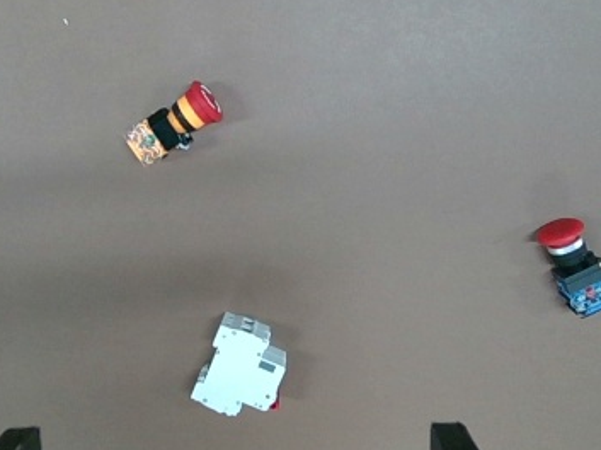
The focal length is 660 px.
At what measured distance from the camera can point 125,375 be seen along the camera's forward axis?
0.606 meters

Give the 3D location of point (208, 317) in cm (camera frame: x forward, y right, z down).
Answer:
(59.2, -8.3, 8.3)

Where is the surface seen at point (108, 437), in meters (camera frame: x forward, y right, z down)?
(0.619, -0.181, 0.199)

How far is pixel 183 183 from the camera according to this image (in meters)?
0.566

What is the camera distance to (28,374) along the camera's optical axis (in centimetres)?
60.7

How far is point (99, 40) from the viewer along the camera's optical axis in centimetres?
54.0

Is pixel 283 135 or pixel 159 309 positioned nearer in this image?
pixel 283 135

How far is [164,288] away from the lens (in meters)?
0.587

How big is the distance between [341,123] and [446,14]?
0.123m

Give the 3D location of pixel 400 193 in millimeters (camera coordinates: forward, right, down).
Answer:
(565, 85, -27)

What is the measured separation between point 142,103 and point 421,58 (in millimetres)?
236

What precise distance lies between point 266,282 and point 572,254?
10.12 inches

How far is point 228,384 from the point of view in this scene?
56.8 centimetres

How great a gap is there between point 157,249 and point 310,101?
0.610 ft

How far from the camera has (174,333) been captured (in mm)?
596

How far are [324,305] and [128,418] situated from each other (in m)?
0.213

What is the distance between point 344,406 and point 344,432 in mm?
26

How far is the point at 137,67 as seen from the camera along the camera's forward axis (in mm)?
545

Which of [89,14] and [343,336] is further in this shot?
[343,336]

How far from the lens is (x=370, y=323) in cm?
59.1
